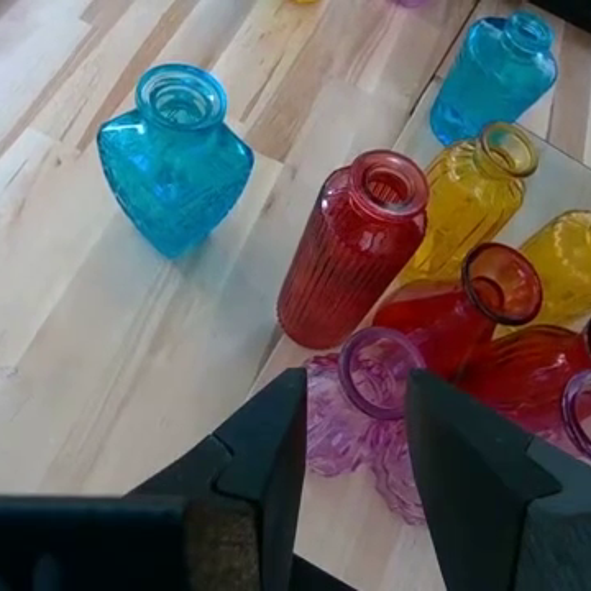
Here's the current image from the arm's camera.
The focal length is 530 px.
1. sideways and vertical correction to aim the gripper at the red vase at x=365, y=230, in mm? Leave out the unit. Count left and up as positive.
[-11, 4]
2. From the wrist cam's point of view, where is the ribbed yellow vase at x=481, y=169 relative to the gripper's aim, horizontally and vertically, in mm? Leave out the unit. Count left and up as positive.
[-80, 24]
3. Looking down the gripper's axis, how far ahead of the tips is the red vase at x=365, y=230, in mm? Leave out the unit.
136
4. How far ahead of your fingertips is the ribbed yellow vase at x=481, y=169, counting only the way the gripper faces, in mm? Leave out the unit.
199
